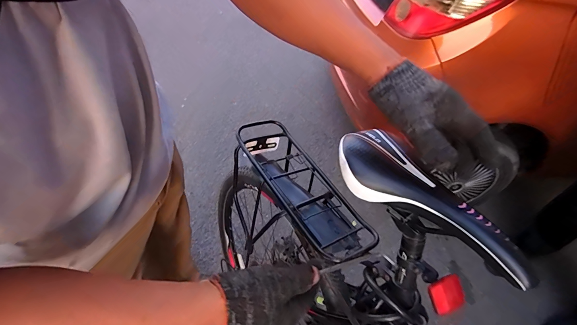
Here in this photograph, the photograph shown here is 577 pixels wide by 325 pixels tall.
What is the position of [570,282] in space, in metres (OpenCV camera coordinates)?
(1.369, 0.580, 1.433)

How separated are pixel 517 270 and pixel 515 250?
0.066 feet

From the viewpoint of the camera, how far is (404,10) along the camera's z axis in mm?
861

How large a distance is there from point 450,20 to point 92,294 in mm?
960

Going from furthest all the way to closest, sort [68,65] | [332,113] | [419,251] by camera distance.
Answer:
1. [332,113]
2. [419,251]
3. [68,65]

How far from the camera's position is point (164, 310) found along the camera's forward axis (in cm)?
30.0

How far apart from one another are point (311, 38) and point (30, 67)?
0.275 meters

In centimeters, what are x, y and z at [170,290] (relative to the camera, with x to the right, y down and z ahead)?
(-12.7, 13.8, 31.8)

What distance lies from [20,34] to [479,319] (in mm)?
1516

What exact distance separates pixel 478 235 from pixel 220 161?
1365 mm

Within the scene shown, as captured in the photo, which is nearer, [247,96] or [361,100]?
[361,100]

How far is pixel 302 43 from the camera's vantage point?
37.5 cm

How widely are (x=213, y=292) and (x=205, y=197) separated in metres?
1.139

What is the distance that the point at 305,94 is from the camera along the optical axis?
6.499 feet

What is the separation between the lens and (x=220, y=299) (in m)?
0.312

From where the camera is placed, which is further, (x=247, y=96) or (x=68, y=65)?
(x=247, y=96)

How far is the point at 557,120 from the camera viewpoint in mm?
944

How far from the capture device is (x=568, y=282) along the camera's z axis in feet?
4.713

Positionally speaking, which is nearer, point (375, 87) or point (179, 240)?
point (375, 87)

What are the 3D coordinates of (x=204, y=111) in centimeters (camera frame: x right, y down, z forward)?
(-50.4, -30.8, 177.8)

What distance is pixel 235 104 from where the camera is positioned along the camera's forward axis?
6.169ft

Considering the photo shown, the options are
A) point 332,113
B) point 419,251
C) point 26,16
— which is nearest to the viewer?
point 26,16

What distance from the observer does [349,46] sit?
13.77 inches
